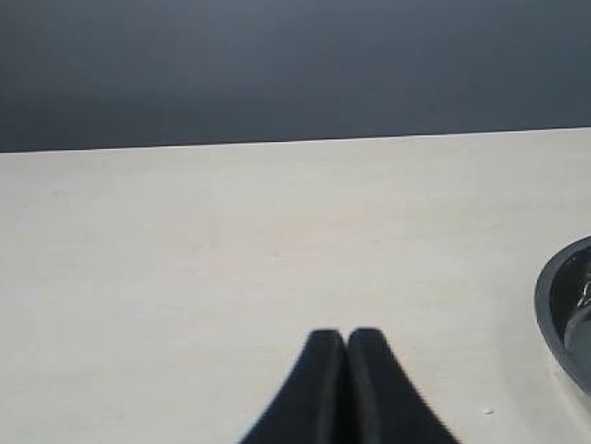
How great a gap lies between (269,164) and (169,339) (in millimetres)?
271

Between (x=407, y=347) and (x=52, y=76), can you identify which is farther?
(x=52, y=76)

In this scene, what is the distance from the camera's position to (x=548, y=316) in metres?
0.386

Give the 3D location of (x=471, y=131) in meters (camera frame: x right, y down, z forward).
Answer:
(0.283, -0.145, 1.052)

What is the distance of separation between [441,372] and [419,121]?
68.7cm

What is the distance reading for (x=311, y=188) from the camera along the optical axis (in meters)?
0.626

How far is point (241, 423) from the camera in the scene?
380mm

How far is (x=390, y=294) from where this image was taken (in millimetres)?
477

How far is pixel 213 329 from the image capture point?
0.451 m

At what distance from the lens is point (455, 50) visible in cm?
98.1

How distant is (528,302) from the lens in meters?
0.463

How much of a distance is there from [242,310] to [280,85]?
58.9cm

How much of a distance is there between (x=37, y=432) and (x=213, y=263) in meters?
0.180

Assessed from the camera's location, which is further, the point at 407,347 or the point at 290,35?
the point at 290,35

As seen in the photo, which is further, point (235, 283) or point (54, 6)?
point (54, 6)

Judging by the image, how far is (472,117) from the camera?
3.412 feet

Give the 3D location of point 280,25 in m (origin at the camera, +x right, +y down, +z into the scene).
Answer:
(-0.021, -0.281, 0.947)

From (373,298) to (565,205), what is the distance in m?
0.225

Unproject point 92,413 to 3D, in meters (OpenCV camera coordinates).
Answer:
(-0.114, 0.108, 0.391)

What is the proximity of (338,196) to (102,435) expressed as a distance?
1.006 ft

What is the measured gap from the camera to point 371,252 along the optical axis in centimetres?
52.6
